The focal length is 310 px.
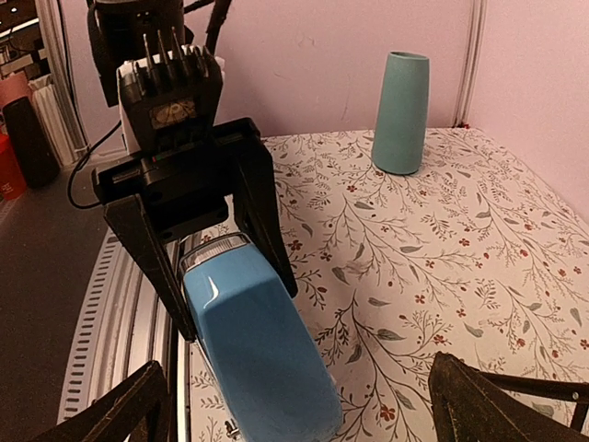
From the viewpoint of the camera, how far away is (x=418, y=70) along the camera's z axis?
0.438 metres

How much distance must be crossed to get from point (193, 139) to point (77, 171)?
0.664 m

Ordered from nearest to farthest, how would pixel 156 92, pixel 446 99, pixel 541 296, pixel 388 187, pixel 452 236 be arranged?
pixel 156 92
pixel 541 296
pixel 452 236
pixel 388 187
pixel 446 99

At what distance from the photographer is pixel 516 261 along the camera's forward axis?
0.382m

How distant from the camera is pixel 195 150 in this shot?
0.162 metres

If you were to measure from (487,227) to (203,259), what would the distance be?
46.2cm

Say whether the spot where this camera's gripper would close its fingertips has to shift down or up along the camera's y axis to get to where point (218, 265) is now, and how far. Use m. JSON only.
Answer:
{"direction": "up", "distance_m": 0.032}

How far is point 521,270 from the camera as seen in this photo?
36.7 centimetres

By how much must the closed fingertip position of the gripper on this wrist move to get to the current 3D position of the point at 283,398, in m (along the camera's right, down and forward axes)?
(-0.008, 0.044, 0.058)

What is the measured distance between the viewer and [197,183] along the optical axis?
0.168 m

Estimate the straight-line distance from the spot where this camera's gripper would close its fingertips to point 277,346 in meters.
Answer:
0.048

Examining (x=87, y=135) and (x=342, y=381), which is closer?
(x=342, y=381)

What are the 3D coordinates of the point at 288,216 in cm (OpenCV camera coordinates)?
(-1.1, -0.3, 47.4)

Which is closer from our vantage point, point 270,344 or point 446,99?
point 270,344

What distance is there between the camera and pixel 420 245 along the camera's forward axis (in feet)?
1.375

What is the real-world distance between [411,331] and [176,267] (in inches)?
12.11

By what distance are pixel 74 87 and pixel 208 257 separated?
28.44 inches

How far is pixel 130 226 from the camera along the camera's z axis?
0.460 ft

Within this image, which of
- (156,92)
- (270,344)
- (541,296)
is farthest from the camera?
(541,296)

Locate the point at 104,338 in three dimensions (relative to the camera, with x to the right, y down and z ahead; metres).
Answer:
(-0.227, 0.142, 0.307)

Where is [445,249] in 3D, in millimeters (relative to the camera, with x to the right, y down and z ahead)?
(213, 43, 410)

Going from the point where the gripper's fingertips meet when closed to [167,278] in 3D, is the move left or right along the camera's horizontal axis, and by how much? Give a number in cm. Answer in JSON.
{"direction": "left", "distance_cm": 6.3}

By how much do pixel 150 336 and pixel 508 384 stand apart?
36.0 cm

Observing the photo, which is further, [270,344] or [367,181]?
[367,181]

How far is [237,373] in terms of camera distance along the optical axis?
5.37 inches

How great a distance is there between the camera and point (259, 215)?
0.532ft

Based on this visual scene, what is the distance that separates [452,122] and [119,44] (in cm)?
90.6
